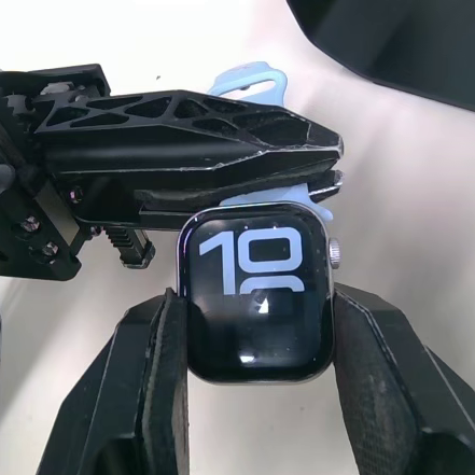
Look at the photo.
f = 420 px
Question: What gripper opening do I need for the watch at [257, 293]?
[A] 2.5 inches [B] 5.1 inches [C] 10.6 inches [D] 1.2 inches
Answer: D

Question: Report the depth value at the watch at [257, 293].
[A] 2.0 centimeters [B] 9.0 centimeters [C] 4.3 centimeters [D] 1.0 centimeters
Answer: B

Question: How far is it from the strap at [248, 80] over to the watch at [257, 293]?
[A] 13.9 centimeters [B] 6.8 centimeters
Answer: B

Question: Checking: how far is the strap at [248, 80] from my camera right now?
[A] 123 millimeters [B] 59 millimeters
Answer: A

